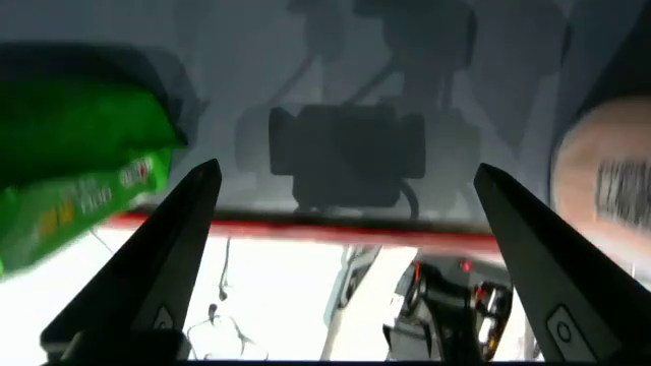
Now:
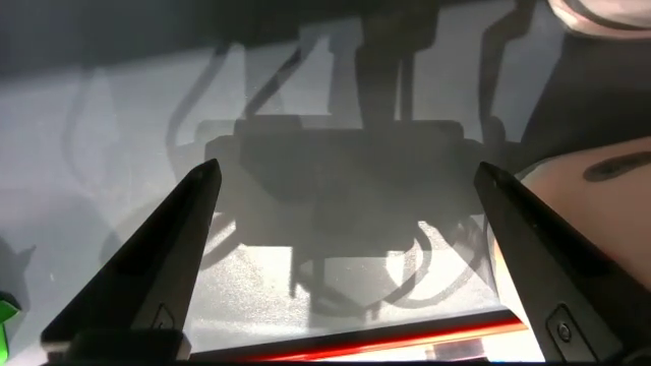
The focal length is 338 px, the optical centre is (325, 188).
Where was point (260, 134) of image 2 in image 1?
[418, 39]
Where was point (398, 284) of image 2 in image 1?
hidden
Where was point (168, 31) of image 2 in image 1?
out of view
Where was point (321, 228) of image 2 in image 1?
[446, 126]
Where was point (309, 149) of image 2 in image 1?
[453, 59]
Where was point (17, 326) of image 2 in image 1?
[187, 157]
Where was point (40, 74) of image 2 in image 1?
out of view
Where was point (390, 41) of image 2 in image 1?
out of view
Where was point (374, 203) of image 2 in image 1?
[494, 115]
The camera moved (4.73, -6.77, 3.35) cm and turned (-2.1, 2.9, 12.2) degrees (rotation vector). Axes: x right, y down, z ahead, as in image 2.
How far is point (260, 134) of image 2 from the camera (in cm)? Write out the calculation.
Same point in image 1: (418, 39)
Lens distortion: small
Without the rotation = (418, 39) rotated by (2.1, -2.9, -12.2) degrees = (366, 11)
Shift in y = 11 − 134 = -123 px
Pixels from centre = 11 − 188 = -177 px
Depth = (focal length × move down − pixels from centre × move ahead) ÷ shift = (338 × (-6.77) − (-177) × 3.35) ÷ (-123) = (-2288.26 − (-592.95)) ÷ (-123) = -1695.31 ÷ (-123) = 13.8 cm
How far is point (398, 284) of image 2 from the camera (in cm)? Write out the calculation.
Same point in image 1: hidden, so can't triangulate
Depth ≈ 15.0 cm
